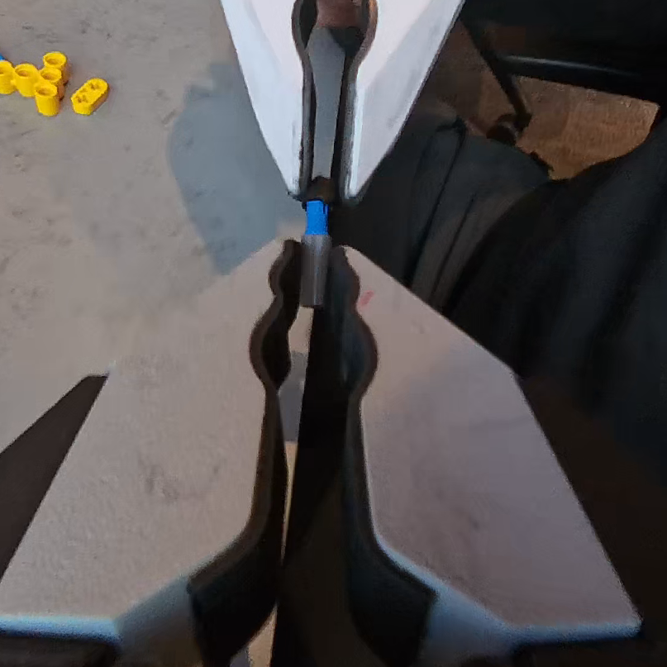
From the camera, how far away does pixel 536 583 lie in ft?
0.23

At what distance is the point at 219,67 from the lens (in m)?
0.25

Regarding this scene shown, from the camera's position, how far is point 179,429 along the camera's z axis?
3.40 inches

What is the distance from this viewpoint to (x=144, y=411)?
0.292ft

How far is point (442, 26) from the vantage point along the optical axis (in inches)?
5.99

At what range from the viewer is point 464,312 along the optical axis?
279 millimetres

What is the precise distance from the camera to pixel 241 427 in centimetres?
8.7

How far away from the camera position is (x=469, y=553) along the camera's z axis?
0.07 metres
